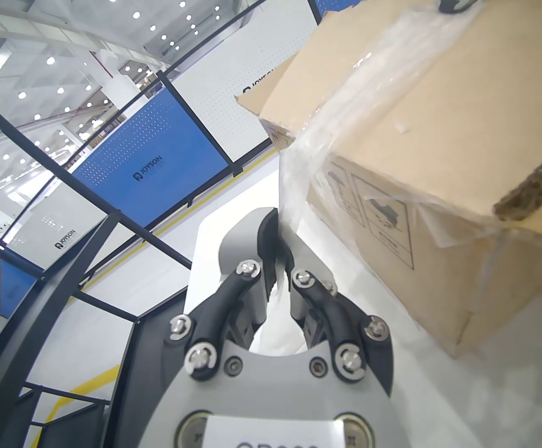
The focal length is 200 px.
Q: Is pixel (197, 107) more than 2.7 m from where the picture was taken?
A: No
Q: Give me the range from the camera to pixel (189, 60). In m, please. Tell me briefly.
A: It's roughly 1.82 m from the lens.
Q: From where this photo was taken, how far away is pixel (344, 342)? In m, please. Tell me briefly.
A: Estimated at 0.06 m.
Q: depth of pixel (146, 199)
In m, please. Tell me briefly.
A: Somewhere near 2.33 m.
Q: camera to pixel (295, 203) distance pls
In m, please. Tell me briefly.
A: About 0.11 m from the camera.
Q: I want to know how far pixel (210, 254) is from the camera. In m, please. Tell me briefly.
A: Estimated at 0.41 m.
